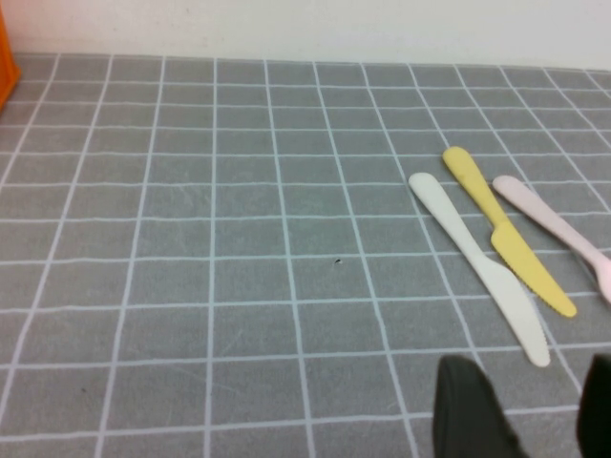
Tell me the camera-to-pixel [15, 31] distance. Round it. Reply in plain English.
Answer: About 20 inches.
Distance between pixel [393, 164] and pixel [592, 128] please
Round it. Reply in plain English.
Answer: Close to 8 inches.
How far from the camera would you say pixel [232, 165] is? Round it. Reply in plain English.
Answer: Depth: 17 inches.
